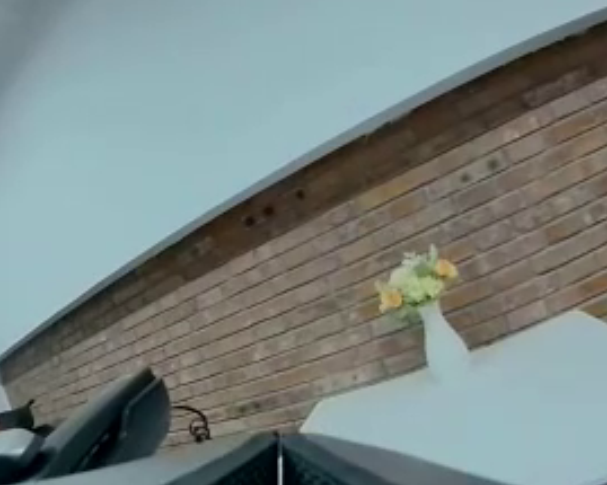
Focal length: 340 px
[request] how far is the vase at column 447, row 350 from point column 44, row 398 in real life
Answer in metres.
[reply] Around 2.148 metres.
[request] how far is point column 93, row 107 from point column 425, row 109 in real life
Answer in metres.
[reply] Around 1.167 metres.
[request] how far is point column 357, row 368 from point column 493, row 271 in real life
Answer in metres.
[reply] Around 0.464 metres.
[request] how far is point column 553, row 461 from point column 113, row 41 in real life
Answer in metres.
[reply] Around 1.665 metres.
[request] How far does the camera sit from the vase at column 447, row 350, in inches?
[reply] Around 28.6 inches.
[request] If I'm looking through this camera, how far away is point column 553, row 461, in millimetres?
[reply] Around 337 millimetres.
